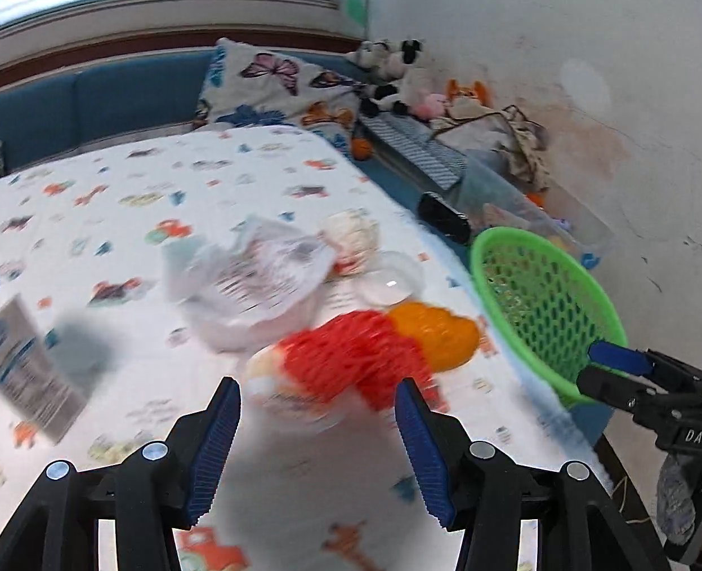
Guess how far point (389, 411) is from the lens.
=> 22.9 centimetres.
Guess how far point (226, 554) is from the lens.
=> 13.6 centimetres.
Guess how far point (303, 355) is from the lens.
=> 19.9 centimetres.
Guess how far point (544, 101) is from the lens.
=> 87.6 centimetres.
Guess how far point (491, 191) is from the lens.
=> 84.4 centimetres.
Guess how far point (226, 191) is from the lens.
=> 37.6 centimetres.
